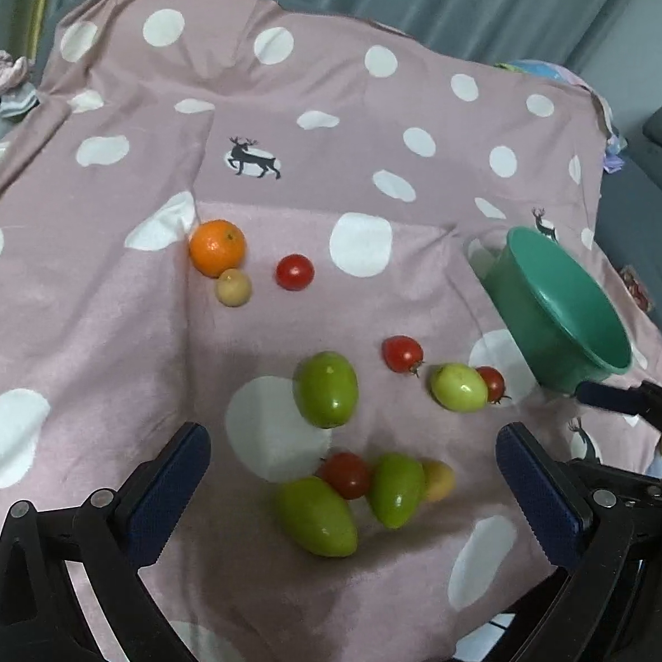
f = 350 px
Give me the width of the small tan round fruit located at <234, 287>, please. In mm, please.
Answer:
about 26 millimetres
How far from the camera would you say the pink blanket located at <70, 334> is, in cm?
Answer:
about 16.8 centimetres
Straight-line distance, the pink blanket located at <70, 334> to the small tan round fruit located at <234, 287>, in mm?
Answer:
about 123 millimetres
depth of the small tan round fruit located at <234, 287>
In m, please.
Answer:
about 0.229 metres
